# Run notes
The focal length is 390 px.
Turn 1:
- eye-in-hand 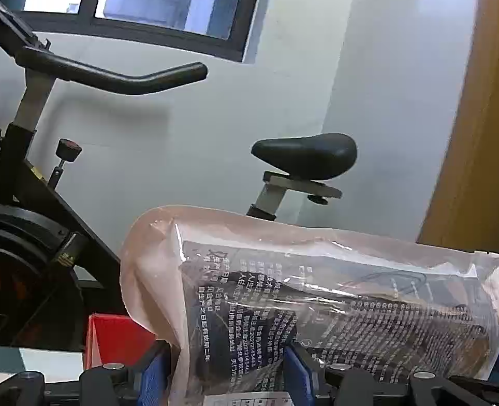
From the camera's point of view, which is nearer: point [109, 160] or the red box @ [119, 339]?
Of the two, point [109, 160] and the red box @ [119, 339], the one nearest the camera is the red box @ [119, 339].

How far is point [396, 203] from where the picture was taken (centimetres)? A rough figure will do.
The z-distance from the camera to point [396, 203] is 83 cm.

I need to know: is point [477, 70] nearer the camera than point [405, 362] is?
No

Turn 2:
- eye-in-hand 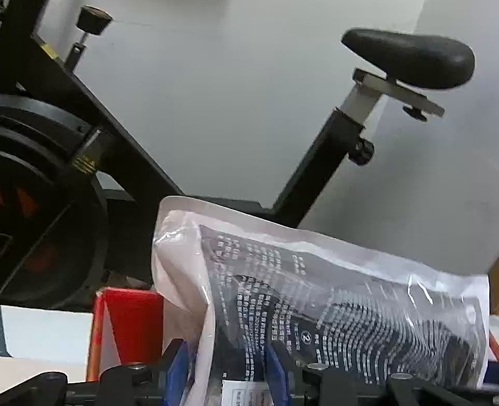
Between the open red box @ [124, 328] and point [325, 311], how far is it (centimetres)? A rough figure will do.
The estimated distance from the open red box @ [124, 328] to point [325, 311] is 12 cm.

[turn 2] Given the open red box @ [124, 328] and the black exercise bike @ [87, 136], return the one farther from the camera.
Of the pair the open red box @ [124, 328] and the black exercise bike @ [87, 136], the one farther out is the black exercise bike.

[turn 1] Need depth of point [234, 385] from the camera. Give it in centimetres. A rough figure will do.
The range from the camera to point [234, 385] is 13 cm.

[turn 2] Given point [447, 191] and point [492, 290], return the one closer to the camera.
Of the two, point [447, 191] and point [492, 290], the one nearest the camera is point [492, 290].

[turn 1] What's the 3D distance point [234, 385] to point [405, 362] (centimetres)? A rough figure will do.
Taking depth into account, point [234, 385] and point [405, 362] are 9 cm apart.

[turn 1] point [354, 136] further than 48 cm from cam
Yes

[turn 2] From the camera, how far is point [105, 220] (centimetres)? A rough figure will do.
The camera's distance to point [105, 220] comes out to 68 cm.

